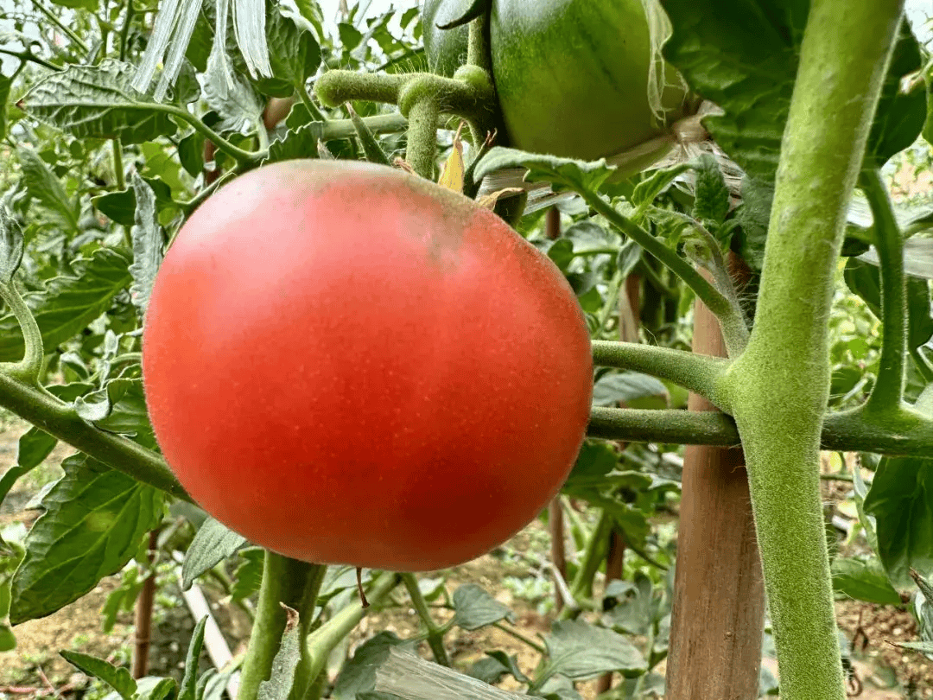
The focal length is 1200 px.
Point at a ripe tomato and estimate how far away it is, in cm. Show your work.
Location: (363, 365)
Edge pixels: (154, 288), (575, 452)
Size in pixels = √((575 - 154)² + (452 - 288)²) = 452 px
Physical size ≈ 7.9 cm
Distance = focal length × physical size / size in pixels = 1200 × 7.9 / 452 = 21.0 cm
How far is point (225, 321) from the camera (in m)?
0.210
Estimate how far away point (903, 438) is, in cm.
23.0
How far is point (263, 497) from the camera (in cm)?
21.0
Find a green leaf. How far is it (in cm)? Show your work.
Location: (81, 537)
Edge pixels: (10, 620), (130, 477)
Size in pixels = √((130 - 10)² + (620 - 477)²) = 187 px
Physical size ≈ 4.8 cm
Distance = focal length × physical size / size in pixels = 1200 × 4.8 / 187 = 30.8 cm
